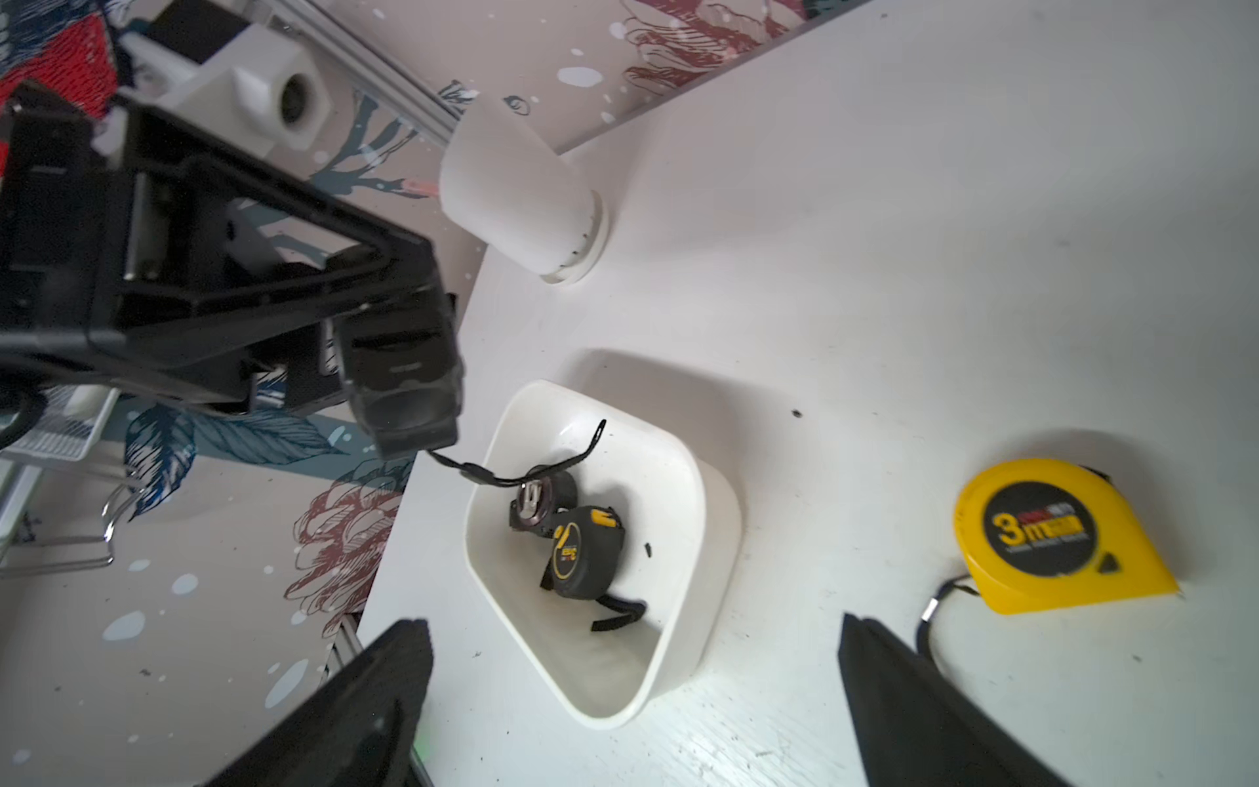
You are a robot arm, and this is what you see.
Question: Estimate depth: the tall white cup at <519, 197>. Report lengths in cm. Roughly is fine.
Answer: 42 cm

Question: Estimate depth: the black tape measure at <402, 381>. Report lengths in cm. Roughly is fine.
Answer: 14 cm

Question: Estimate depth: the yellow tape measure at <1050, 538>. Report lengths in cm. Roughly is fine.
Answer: 18 cm

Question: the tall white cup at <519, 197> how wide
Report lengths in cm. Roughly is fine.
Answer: 11 cm

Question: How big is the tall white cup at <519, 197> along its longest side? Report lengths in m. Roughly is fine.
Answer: 0.18 m

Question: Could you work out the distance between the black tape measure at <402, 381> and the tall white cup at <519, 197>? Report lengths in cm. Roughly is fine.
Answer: 32 cm

